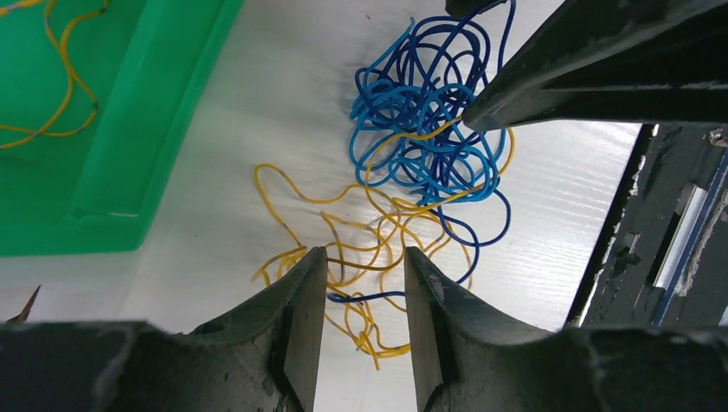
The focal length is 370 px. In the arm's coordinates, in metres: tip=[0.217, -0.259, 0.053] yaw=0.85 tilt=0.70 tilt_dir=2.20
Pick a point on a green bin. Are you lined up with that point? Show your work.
Green bin: at (84, 180)
Where the gripper would land if it went straight down: (350, 225)
Offset right in the image ≈ -0.093 m
Offset up in the image ≈ 0.034 m
Image right, in the arm's axes = (cos(yaw), sin(yaw)) = (cos(0.85), sin(0.85)) = (0.660, 0.751)
Image up, in the arm's axes = (-sin(yaw), cos(yaw)) = (-0.751, 0.660)
Move = offset right × image right + offset up × image up = -0.093 × (0.660, 0.751) + 0.034 × (-0.751, 0.660) = (-0.087, -0.047) m
New position = tip + move = (0.217, -0.259) + (-0.087, -0.047) = (0.130, -0.306) m
Distance to move = √((-0.087)² + (-0.047)²) = 0.099 m
Lined up (within 0.02 m)? 0.099 ≥ 0.02, so no
